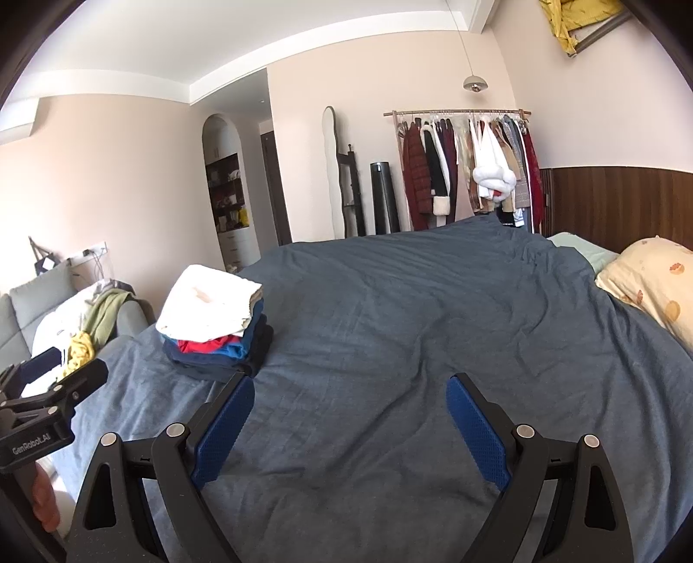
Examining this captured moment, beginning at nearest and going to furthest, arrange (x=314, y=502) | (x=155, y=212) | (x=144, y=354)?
(x=314, y=502)
(x=144, y=354)
(x=155, y=212)

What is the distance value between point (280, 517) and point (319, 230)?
218.0 centimetres

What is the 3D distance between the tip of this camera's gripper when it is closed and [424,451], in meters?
0.23

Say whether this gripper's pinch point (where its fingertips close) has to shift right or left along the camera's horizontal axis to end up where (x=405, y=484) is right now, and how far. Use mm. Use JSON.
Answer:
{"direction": "right", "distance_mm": 62}

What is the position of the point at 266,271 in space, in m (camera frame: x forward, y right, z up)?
(1.254, -0.405, 0.129)

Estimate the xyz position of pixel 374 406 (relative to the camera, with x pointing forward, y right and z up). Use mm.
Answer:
(380, 38, -163)

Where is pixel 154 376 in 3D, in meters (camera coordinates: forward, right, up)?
(0.497, -0.467, -0.189)

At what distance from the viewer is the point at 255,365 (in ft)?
1.73

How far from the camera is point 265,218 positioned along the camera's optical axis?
3.61m

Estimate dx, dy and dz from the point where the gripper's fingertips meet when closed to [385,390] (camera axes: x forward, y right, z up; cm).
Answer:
(28.3, 5.7, -11.2)

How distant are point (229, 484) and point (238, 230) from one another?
12.620 feet

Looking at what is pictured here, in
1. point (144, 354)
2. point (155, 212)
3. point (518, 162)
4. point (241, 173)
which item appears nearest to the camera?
point (144, 354)

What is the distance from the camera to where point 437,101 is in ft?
5.04

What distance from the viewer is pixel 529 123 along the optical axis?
1.30 metres

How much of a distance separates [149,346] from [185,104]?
9.341ft

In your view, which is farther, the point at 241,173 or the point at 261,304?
the point at 241,173

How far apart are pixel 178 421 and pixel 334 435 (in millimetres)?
271

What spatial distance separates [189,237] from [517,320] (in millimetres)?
2762

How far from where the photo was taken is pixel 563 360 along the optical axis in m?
0.37

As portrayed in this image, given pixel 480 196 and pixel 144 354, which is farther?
pixel 480 196

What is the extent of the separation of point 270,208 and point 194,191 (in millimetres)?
1479

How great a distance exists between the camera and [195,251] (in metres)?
2.40

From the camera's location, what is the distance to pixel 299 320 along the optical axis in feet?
2.29

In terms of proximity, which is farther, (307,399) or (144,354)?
(144,354)

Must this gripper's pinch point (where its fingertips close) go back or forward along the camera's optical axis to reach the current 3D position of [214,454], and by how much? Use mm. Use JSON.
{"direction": "back", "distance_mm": 62}

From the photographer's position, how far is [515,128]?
1.21 m

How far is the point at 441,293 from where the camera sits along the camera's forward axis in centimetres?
73.4
